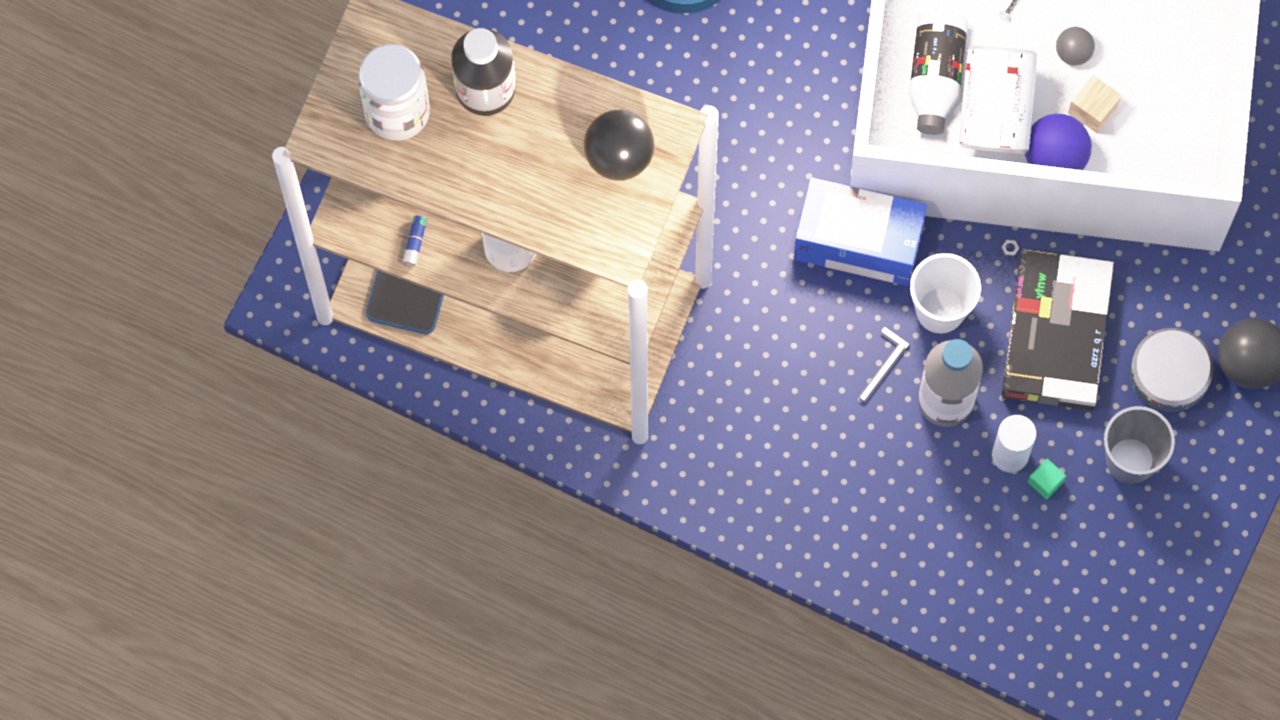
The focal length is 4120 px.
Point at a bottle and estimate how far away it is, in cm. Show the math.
Position in the image: (483, 72)
Endpoints: (453, 75), (513, 68)
Size in pixels = √((513 - 453)² + (75 - 68)²) = 60 px
True size ≈ 5.6 cm
Distance from the camera = focal length · true size / size in pixels = 4120 · 5.6 / 60 = 384.5 cm
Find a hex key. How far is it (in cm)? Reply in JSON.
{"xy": [887, 363], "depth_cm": 436.1}
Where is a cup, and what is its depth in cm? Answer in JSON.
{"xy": [1137, 444], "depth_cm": 434.0}
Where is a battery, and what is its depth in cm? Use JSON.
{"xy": [414, 240], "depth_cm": 411.3}
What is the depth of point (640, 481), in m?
4.335
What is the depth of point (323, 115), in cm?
389.0
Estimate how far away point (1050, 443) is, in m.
4.345
